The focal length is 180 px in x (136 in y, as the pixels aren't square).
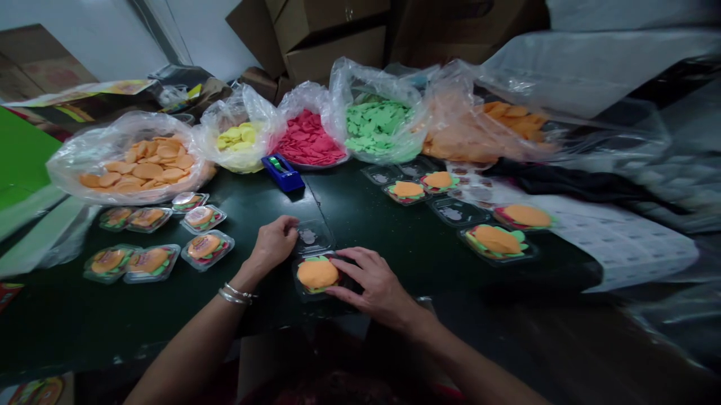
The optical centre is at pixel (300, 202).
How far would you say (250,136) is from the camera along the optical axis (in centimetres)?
63.2

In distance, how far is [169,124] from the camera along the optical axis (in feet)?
1.73

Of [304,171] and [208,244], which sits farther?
[304,171]

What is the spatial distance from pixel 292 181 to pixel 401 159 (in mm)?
307

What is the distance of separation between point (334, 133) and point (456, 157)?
0.35 metres

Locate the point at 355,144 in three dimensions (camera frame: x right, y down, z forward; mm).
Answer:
(156, -218, 498)

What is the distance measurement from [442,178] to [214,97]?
1108 mm

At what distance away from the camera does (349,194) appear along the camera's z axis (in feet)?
1.46

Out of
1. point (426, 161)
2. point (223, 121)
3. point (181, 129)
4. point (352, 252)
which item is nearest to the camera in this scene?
point (352, 252)

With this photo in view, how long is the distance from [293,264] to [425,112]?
1.935 ft

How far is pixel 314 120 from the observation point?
2.098 feet

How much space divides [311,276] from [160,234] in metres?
0.51

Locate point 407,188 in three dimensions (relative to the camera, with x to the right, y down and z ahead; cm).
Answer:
(23.7, -4.1, 39.1)

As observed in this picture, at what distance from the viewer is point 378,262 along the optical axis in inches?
10.54

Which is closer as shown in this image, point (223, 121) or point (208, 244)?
point (208, 244)

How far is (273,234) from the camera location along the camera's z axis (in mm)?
287

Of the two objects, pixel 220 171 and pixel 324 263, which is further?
pixel 220 171

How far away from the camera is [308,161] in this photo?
20.56 inches

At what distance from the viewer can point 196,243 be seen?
1.112 feet

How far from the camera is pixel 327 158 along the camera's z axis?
1.672ft

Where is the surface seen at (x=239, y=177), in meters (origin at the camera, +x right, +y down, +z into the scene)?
(-0.204, -0.110, 0.594)

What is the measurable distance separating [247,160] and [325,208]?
28.8 centimetres

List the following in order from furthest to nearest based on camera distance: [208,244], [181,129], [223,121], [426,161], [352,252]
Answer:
[223,121]
[181,129]
[426,161]
[208,244]
[352,252]
